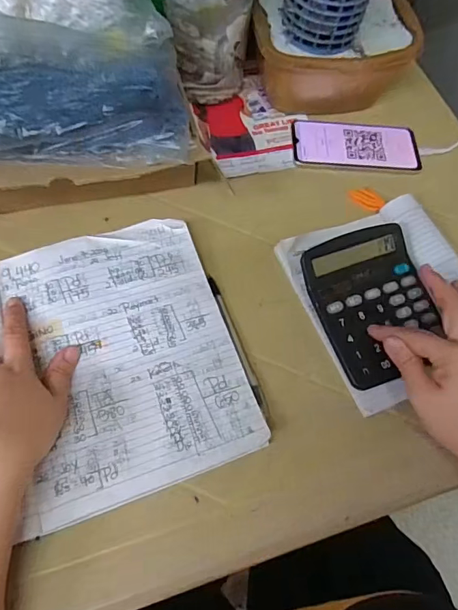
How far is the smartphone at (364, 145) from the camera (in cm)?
55.9
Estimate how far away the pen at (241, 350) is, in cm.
42.1
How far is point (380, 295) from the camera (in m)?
0.418
